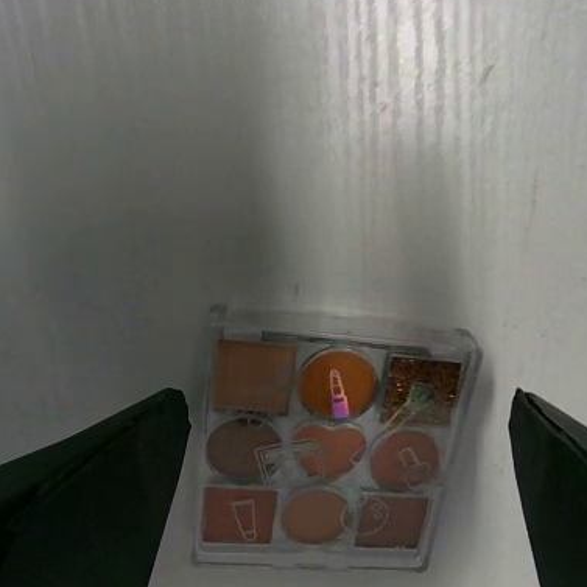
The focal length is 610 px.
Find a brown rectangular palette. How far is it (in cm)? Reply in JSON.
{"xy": [332, 413], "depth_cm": 15.3}
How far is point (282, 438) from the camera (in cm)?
15.4
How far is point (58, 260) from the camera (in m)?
0.134
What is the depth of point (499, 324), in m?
0.156
